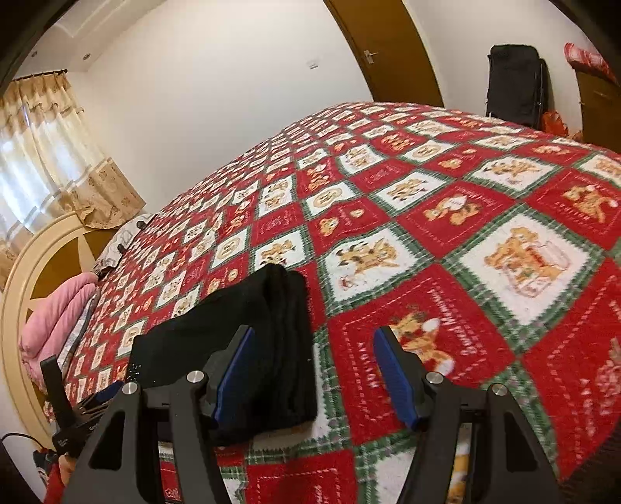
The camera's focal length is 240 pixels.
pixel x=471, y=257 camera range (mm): 139
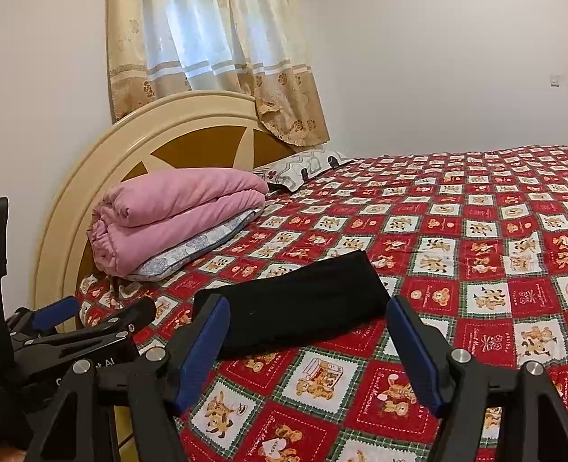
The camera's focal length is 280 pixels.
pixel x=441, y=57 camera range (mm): 1574
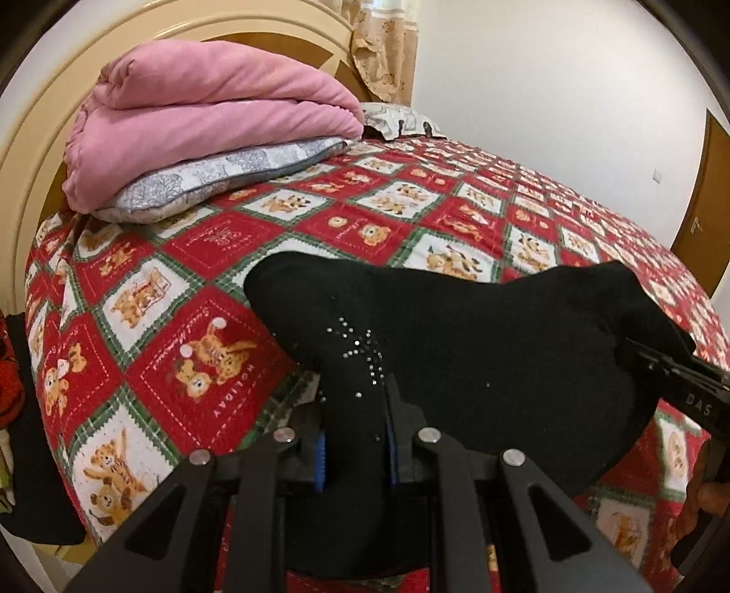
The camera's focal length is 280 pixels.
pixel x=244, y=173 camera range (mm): 306
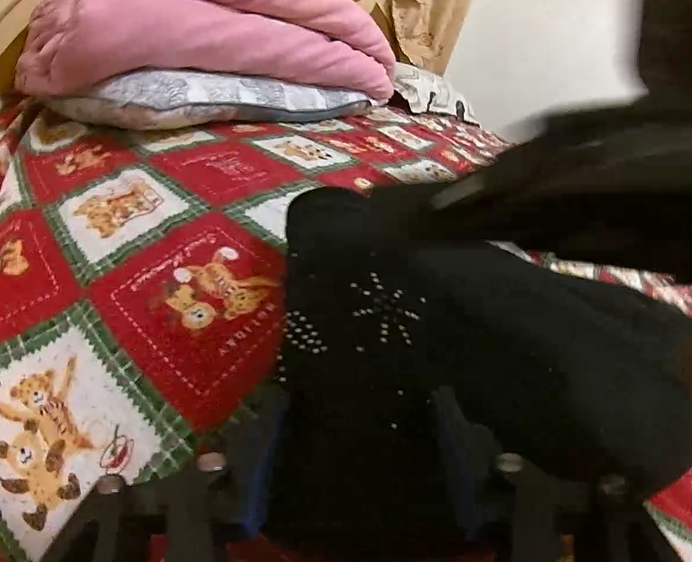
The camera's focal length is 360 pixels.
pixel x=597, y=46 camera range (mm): 1274
